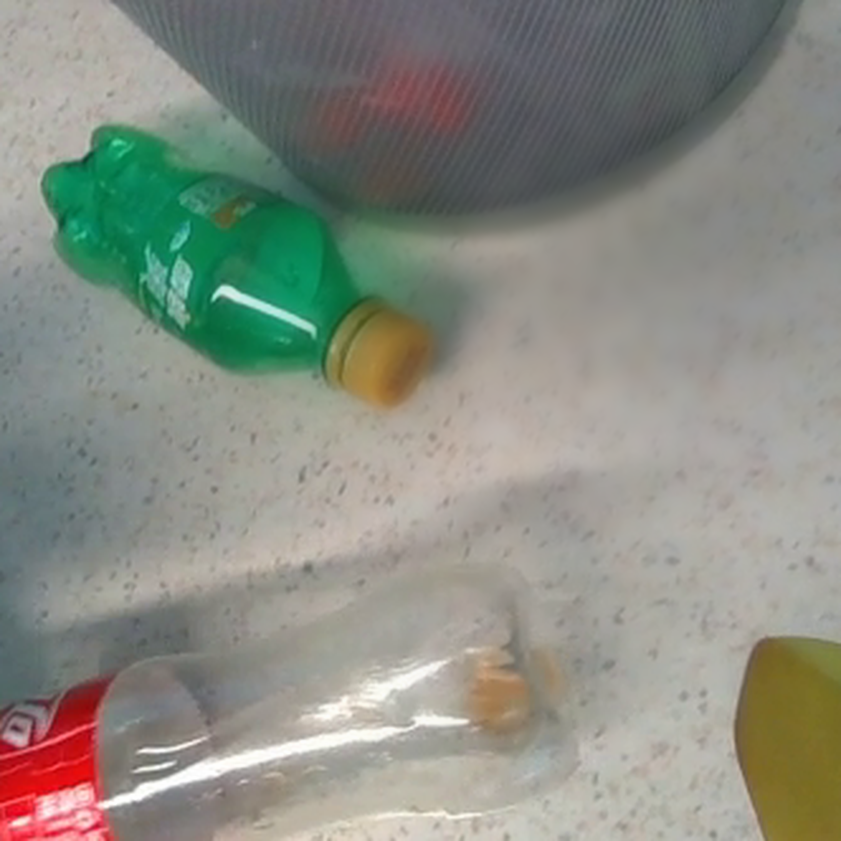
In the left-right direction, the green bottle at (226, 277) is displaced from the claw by 3cm to the left.
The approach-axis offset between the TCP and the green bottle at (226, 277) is 22cm.
